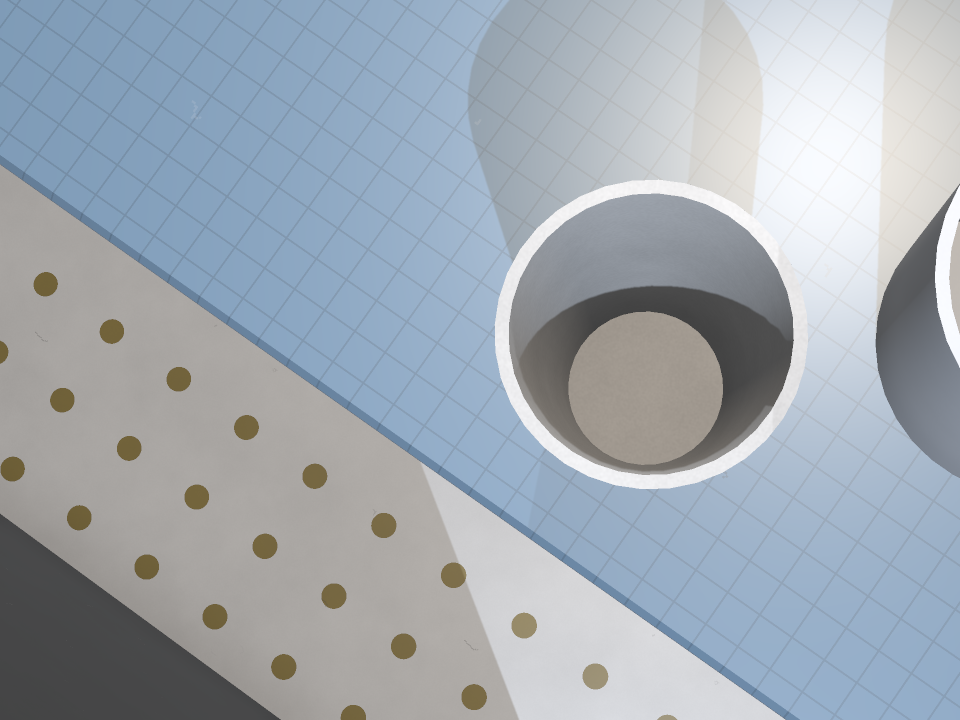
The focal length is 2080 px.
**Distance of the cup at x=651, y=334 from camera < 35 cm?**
nope

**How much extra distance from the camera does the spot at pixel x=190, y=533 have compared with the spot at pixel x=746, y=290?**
82 cm

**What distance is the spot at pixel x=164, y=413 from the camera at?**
131 cm

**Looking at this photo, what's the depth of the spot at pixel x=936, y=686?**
54 cm

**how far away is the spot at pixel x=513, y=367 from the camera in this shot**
44 cm

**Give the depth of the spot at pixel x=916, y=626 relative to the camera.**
54 cm

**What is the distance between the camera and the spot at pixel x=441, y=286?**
56 cm

